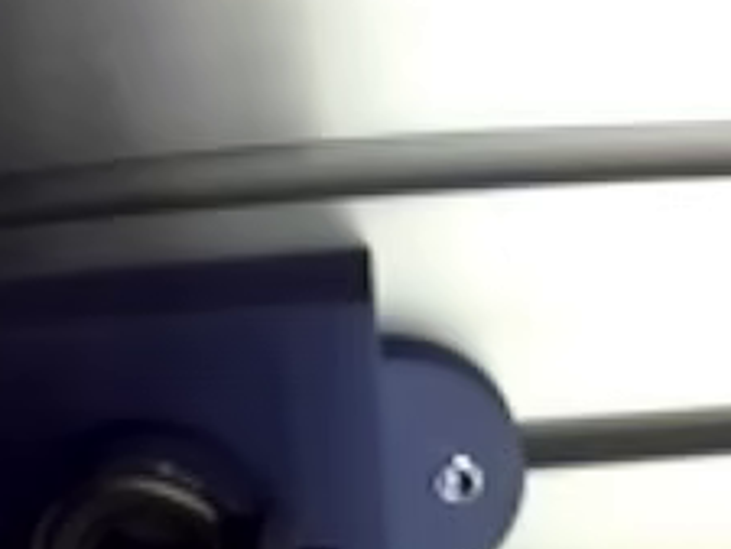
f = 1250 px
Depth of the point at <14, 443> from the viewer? Approximately 18.0cm
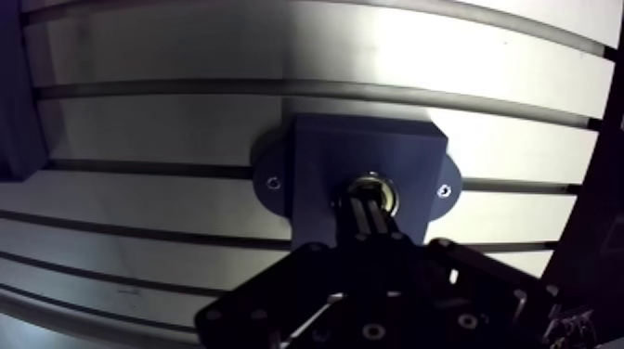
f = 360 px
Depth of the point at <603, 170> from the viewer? Approximately 19.8cm
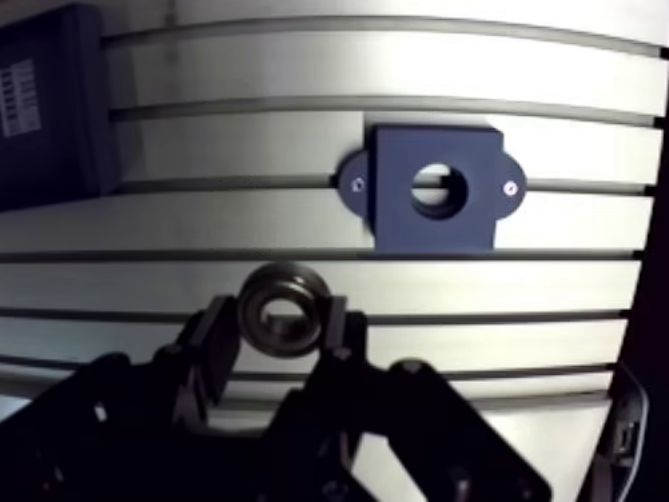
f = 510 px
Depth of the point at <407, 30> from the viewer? Approximately 29.0cm
